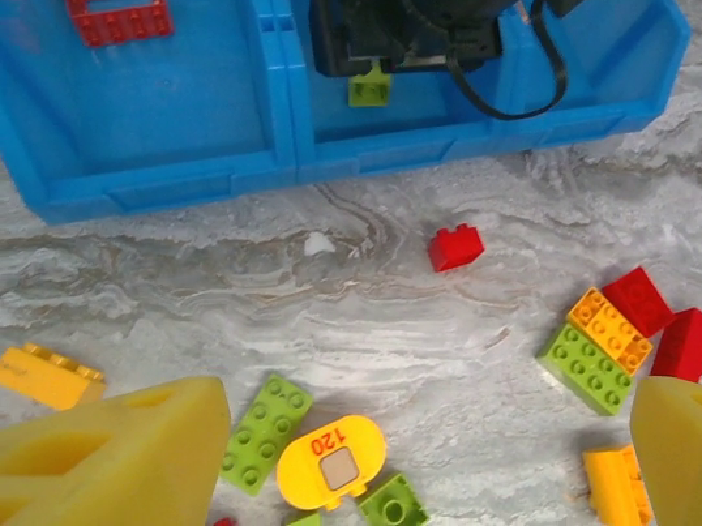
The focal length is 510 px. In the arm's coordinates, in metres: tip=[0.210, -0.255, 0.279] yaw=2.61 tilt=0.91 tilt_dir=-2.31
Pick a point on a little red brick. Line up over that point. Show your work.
Little red brick: pixel (456, 247)
Spot straight below the gripper: (327, 438)
Gap right in the image ≈ 0.079 m
Gap up in the image ≈ 0.126 m
Image right, in the arm's axes = (cos(yaw), sin(yaw)) = (cos(2.61), sin(2.61)) = (-0.862, 0.507)
Image up, in the arm's axes = (-sin(yaw), cos(yaw)) = (-0.507, -0.862)
Move = gap right × image right + gap up × image up = 0.079 × (-0.862, 0.507) + 0.126 × (-0.507, -0.862) = (-0.132, -0.069) m
Target = tip + move = (0.210, -0.255) + (-0.132, -0.069) = (0.078, -0.324) m
Length of the move = √((-0.132)² + (-0.069)²) = 0.149 m
Lined up already (within 0.02 m)? 0.149 ≥ 0.02, so no
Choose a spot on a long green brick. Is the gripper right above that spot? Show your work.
Long green brick: pixel (266, 428)
Spot straight below the gripper: (327, 438)
Gap right in the image ≈ -0.036 m
Gap up in the image ≈ 0.006 m
Image right, in the arm's axes = (cos(yaw), sin(yaw)) = (cos(2.61), sin(2.61)) = (-0.862, 0.507)
Image up, in the arm's axes = (-sin(yaw), cos(yaw)) = (-0.507, -0.862)
Move = gap right × image right + gap up × image up = -0.036 × (-0.862, 0.507) + 0.006 × (-0.507, -0.862) = (0.028, -0.023) m
Target = tip + move = (0.210, -0.255) + (0.028, -0.023) = (0.238, -0.278) m
Length of the move = √(0.028² + (-0.023)²) = 0.036 m
Lined up (within 0.02 m)? 0.036 ≥ 0.02, so no
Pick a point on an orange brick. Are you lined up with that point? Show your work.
Orange brick: pixel (613, 326)
Spot straight below the gripper: (327, 438)
Gap right in the image ≈ 0.204 m
Gap up in the image ≈ 0.078 m
Image right, in the arm's axes = (cos(yaw), sin(yaw)) = (cos(2.61), sin(2.61)) = (-0.862, 0.507)
Image up, in the arm's axes = (-sin(yaw), cos(yaw)) = (-0.507, -0.862)
Move = gap right × image right + gap up × image up = 0.204 × (-0.862, 0.507) + 0.078 × (-0.507, -0.862) = (-0.215, 0.036) m
Target = tip + move = (0.210, -0.255) + (-0.215, 0.036) = (-0.005, -0.219) m
Length of the move = √((-0.215)² + 0.036²) = 0.218 m
Lined up (within 0.02 m)? 0.218 ≥ 0.02, so no
